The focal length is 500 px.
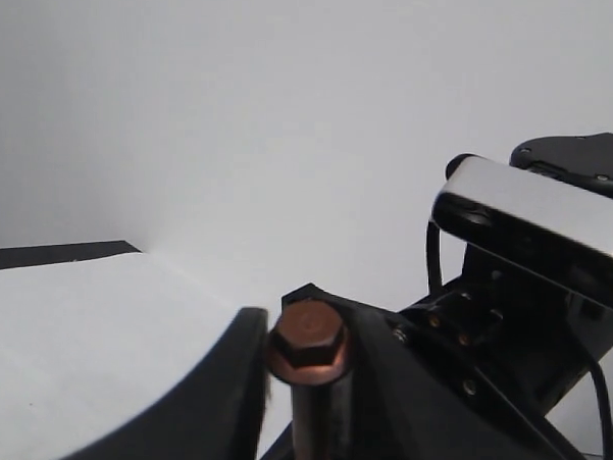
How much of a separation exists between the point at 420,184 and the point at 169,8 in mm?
495

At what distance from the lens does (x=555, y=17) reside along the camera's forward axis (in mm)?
612

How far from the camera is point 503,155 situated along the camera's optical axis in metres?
0.660

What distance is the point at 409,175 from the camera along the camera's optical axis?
709 mm

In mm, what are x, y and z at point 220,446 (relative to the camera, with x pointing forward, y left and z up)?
(69, 12, -29)

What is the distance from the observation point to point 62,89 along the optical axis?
35.98 inches

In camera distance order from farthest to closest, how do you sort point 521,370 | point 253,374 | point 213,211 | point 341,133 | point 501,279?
point 213,211
point 341,133
point 501,279
point 521,370
point 253,374

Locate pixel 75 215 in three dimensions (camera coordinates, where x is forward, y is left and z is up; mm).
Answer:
(948, 434, 27)

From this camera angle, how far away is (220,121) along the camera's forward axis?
81.3cm

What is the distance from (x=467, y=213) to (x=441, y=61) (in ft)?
1.779

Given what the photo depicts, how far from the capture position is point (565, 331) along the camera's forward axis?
8.18 inches

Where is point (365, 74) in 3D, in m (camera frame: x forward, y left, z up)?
(0.710, -0.084, 0.220)

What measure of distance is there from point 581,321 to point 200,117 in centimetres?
71.4

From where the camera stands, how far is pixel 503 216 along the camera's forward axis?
0.179m

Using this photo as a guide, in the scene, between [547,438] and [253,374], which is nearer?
[253,374]

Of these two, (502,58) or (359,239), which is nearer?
(502,58)

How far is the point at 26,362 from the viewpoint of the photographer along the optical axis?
508mm

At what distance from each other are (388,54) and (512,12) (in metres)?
0.160

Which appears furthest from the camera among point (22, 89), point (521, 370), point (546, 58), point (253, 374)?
point (22, 89)

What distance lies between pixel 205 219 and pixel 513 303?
27.37 inches

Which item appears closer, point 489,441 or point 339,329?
point 489,441

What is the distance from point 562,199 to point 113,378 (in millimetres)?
500

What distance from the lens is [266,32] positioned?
75.7 cm
